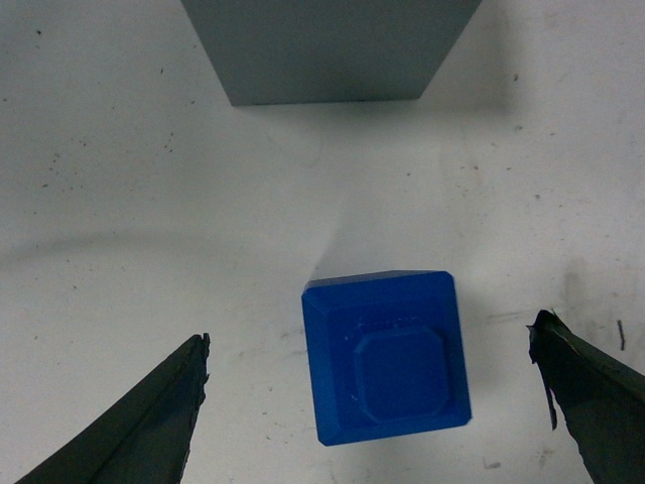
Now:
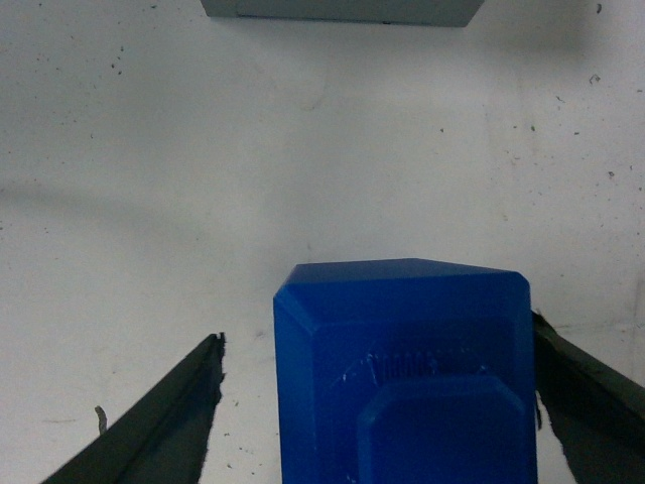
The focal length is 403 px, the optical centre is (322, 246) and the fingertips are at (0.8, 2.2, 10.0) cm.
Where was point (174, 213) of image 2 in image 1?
[215, 248]
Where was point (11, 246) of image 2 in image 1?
[99, 282]
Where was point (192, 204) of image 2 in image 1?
[228, 241]
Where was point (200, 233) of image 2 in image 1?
[235, 262]
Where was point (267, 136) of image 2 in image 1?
[280, 188]
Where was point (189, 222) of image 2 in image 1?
[227, 255]
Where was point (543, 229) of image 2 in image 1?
[490, 241]
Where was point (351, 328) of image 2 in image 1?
[349, 311]
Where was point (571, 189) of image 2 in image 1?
[509, 209]
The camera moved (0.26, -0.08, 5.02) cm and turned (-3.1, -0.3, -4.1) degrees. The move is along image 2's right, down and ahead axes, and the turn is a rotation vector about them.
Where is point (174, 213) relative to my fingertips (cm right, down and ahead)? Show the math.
In image 1: (215, 248)
Lens distortion: small
With the camera's turn undone = (215, 248) rotated by (3.1, 0.3, 4.1) degrees = (218, 219)
Disparity in x = 218 - 174 = 44 px
Pixels from centre = 218 - 322 = -104 px
Depth = (focal length * move right - pixels from centre * move ahead) / disparity = (403 * 0.26 - (-104) * 5.02) / 44 = (104.78 - (-522.08)) / 44 = 626.86 / 44 = 14.2 cm
Right of the camera = (x - centre x) * depth / focal length = (174 - 322) * 14.2 / 403 = -5.2 cm
Down from the camera = (y - centre y) * depth / focal length = (213 - 246) * 14.2 / 403 = -1.2 cm
From the fingertips = (right, down, depth) - fingertips = (-5.2, -1.2, 14.2) - (0.8, 2.2, 10.0) = (-6.0, -3.4, 4.2) cm
Would closing now pinch that exact spot? no
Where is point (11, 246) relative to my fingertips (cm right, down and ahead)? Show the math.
In image 1: (99, 282)
Lens distortion: small
With the camera's turn undone = (99, 282) rotated by (3.1, 0.3, 4.1) degrees = (101, 244)
Disparity in x = 101 - 11 = 90 px
Pixels from centre = 101 - 322 = -221 px
Depth = (focal length * move right - pixels from centre * move ahead) / disparity = (403 * 0.26 - (-221) * 5.02) / 90 = (104.78 - (-1109.42)) / 90 = 1214.2 / 90 = 13.5 cm
Right of the camera ≈ -10.6 cm
Down from the camera ≈ 0.0 cm
From the fingertips = (right, down, depth) - fingertips = (-10.6, 0.0, 13.5) - (0.8, 2.2, 10.0) = (-11.4, -2.2, 3.5) cm
Would closing now pinch that exact spot? no
